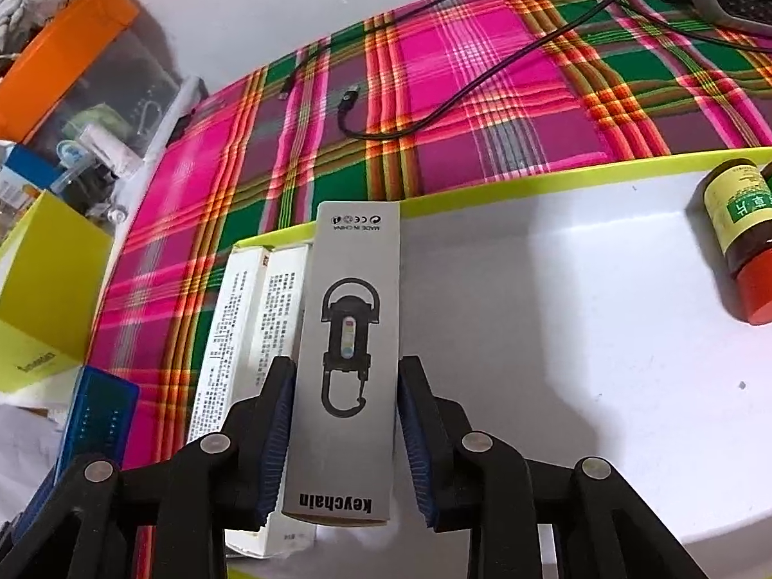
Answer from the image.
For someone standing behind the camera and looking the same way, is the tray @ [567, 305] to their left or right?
Right
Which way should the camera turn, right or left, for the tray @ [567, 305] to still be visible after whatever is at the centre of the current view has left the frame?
Right
